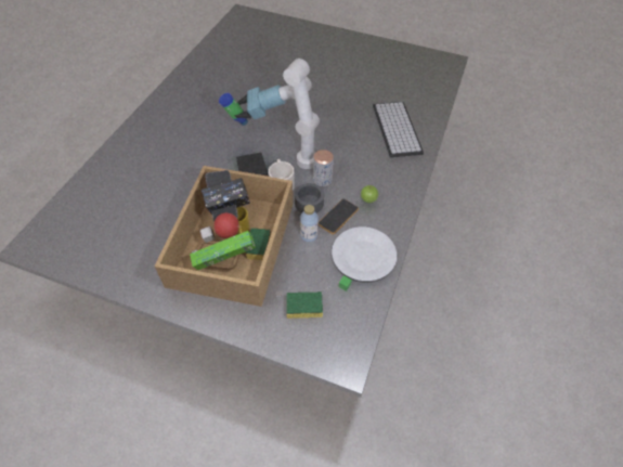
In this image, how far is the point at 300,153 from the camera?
5.675 ft

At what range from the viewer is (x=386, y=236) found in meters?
1.53

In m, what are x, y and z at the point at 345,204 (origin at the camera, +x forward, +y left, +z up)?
(1.624, -0.115, 0.100)

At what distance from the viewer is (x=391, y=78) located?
6.758ft

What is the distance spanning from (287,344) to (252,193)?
0.54m

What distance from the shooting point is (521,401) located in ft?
6.17

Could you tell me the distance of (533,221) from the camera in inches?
95.29

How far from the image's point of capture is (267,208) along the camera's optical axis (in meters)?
1.62

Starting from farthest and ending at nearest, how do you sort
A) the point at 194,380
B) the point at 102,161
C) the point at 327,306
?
the point at 194,380
the point at 102,161
the point at 327,306

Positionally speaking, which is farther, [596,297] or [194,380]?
[596,297]

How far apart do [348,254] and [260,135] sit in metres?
0.63

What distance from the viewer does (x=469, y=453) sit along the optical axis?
1.77m

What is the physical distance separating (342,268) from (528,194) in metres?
1.54

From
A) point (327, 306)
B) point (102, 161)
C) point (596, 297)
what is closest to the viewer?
point (327, 306)

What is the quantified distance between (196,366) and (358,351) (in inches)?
35.34

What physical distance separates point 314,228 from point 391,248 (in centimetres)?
25.3

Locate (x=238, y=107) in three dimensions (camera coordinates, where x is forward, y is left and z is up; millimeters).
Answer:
(1709, 260, 451)

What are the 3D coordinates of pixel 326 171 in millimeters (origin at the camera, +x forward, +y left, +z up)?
(1618, -52, 211)

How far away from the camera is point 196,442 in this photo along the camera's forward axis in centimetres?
178.5

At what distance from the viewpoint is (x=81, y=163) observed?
103.39 inches

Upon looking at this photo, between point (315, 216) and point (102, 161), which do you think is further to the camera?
point (102, 161)

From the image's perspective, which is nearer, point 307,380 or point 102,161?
point 102,161

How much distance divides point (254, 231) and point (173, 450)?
2.963ft
